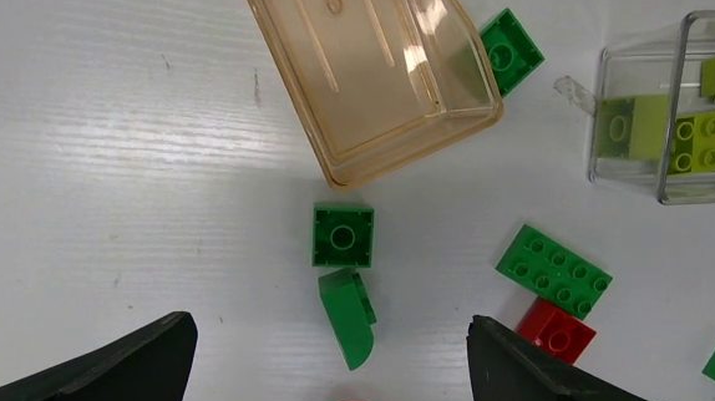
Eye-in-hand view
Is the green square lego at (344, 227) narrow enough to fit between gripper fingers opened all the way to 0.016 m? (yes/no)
No.
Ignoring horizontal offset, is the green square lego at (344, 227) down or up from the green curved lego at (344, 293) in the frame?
up
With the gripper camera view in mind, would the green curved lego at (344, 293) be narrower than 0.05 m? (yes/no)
Yes.
